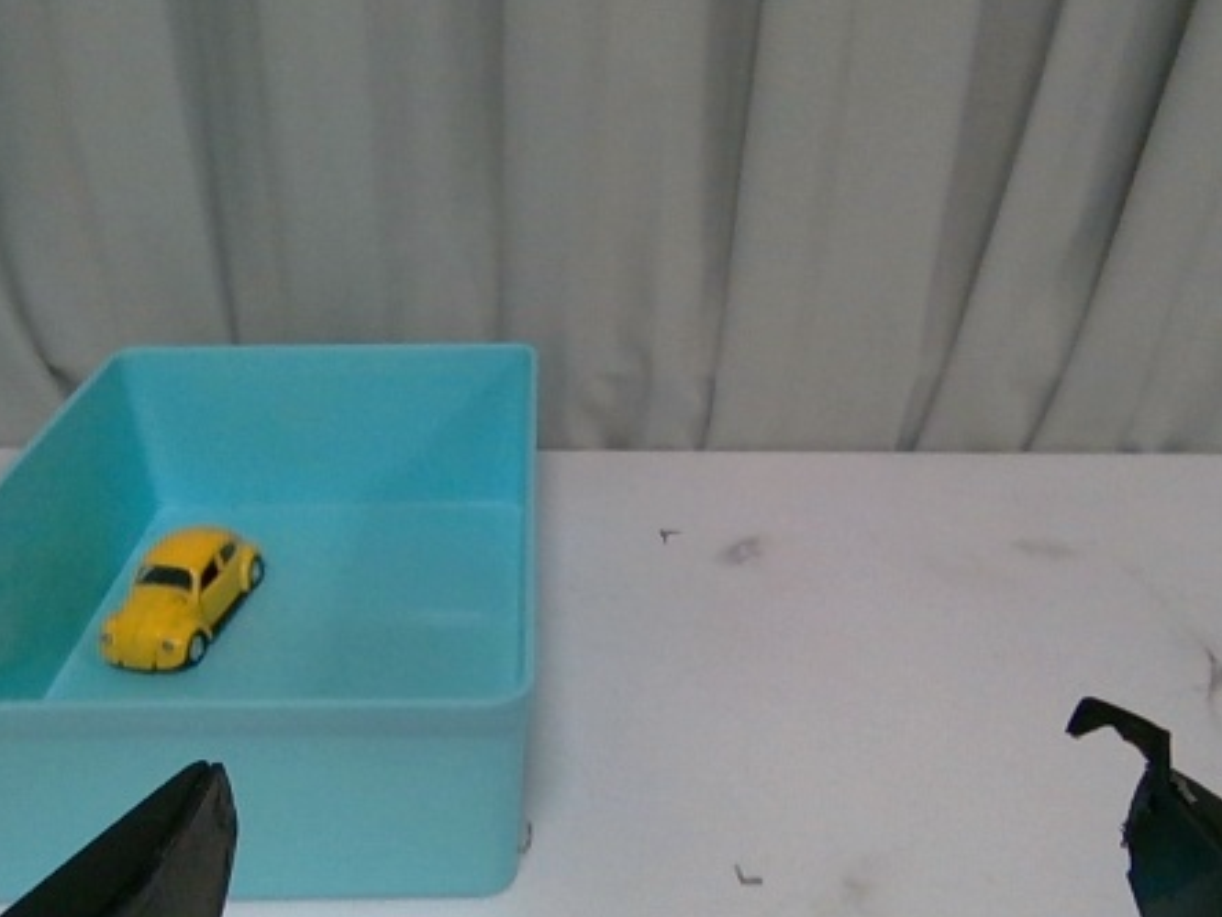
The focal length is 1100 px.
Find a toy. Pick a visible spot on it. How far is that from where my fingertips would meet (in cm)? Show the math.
Where the fingertips would meet: pixel (657, 770), depth ~ 10.2 cm
Toy: pixel (180, 598), depth ~ 51.3 cm
Forward = object depth - fingertip depth = 51.3 - 10.2 = 41.1 cm
Right of the fingertips ~ -18.7 cm
Down from the fingertips ~ 0.7 cm
Total distance = sqrt(forward**2 + right**2 + down**2) = sqrt(41.1**2 + (-18.7)**2 + 0.7**2) = 45.2 cm
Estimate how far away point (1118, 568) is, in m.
0.62
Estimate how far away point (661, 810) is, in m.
0.45
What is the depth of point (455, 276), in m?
0.62
